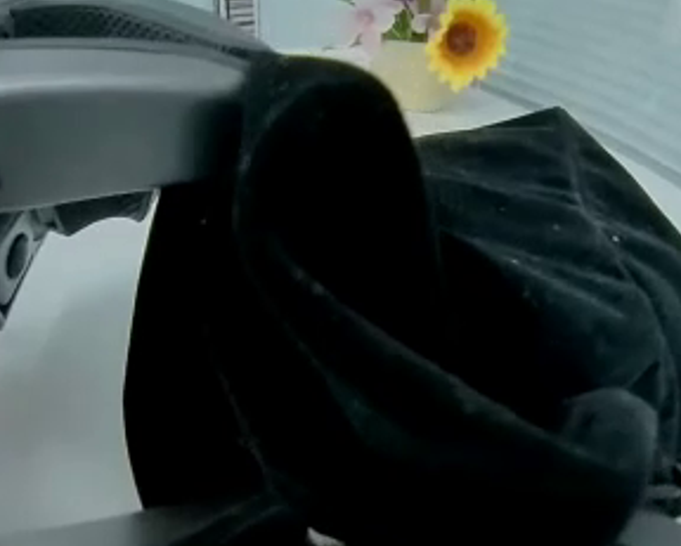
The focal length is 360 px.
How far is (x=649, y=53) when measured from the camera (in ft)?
0.924

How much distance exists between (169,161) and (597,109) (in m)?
0.507

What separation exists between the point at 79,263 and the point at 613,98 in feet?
1.847

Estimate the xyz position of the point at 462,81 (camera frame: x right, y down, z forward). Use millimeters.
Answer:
(119, -201, 332)

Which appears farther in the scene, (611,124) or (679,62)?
(611,124)

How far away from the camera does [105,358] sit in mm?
159

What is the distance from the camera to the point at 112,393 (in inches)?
5.69

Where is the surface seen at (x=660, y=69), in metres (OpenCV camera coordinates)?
(0.348, -0.246, 0.277)

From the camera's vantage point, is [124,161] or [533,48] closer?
[124,161]

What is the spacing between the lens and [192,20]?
0.317 ft

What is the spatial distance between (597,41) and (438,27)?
0.236 m

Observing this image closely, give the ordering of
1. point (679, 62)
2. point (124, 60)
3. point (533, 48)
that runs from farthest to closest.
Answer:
point (533, 48) > point (679, 62) > point (124, 60)

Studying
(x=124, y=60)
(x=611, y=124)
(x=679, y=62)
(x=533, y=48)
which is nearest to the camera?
(x=124, y=60)

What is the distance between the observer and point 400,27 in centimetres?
33.6

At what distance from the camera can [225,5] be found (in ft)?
6.003

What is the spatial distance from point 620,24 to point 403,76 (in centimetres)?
27.6

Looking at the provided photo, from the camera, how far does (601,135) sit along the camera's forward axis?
0.370 metres

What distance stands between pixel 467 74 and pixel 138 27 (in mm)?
332

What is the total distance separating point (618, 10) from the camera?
0.959 feet

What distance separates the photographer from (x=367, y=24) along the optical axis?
1.009ft

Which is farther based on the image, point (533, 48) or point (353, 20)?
point (533, 48)

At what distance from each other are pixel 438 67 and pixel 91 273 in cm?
33.3

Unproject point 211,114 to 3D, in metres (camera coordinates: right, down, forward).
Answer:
(-0.028, -0.033, 0.072)
